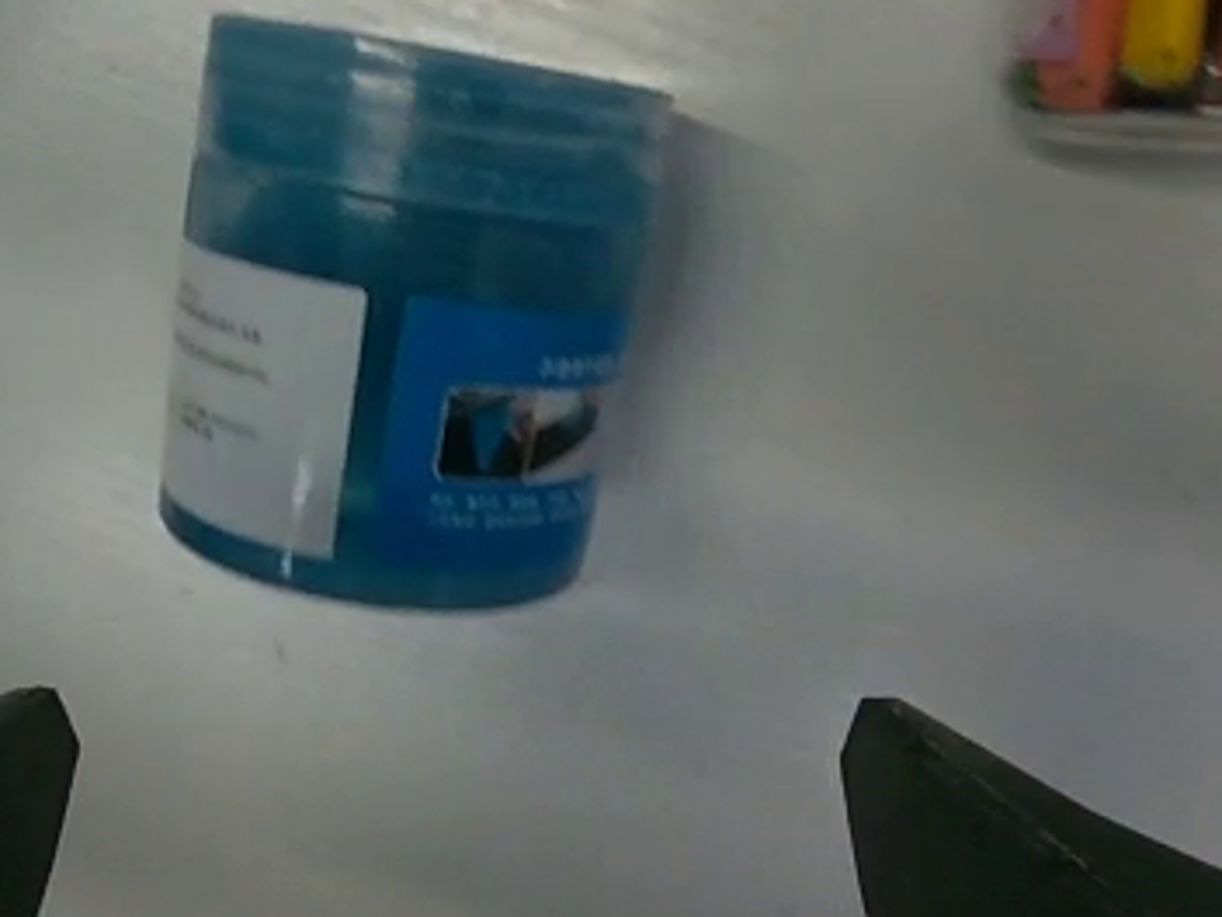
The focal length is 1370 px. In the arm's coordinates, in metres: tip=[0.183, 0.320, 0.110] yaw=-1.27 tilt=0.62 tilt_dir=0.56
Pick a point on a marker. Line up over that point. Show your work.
Marker: pixel (1077, 81)
Going straight down, the gripper lands at: (518, 613)
Offset right in the picture ≈ 0.070 m
Offset up in the picture ≈ 0.070 m
Picture right, in the arm's axes = (cos(yaw), sin(yaw)) = (cos(-1.27), sin(-1.27)) = (0.296, -0.955)
Picture up, in the arm's axes = (-sin(yaw), cos(yaw)) = (0.955, 0.296)
Move = offset right · picture right + offset up · picture up = 0.070 · (0.296, -0.955) + 0.070 · (0.955, 0.296) = (0.088, -0.046) m
New position = tip + move = (0.183, 0.320) + (0.088, -0.046) = (0.271, 0.274) m
Distance to move = √(0.088² + (-0.046)²) = 0.099 m
Lined up before moving (within 0.02 m)? 0.099 ≥ 0.02, so no
